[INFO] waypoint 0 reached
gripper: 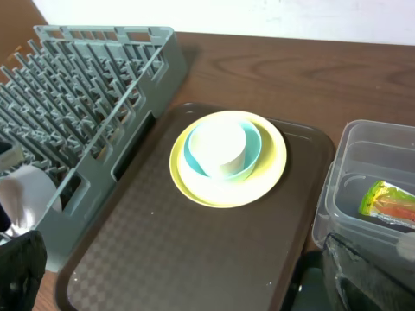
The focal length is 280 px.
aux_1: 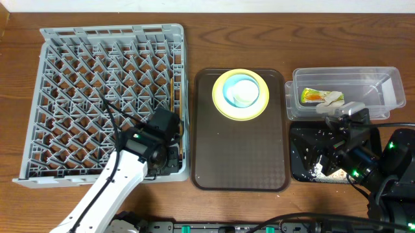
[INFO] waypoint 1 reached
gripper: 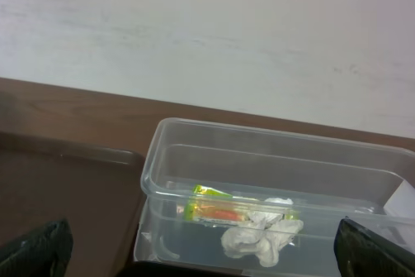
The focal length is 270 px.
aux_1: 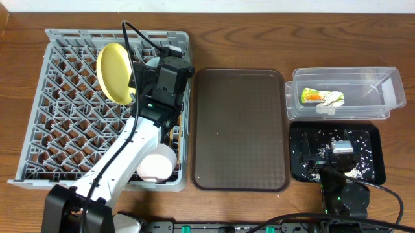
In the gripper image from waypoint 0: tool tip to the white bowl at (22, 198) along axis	27 cm
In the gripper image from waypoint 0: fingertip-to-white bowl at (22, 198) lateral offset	23 cm to the left
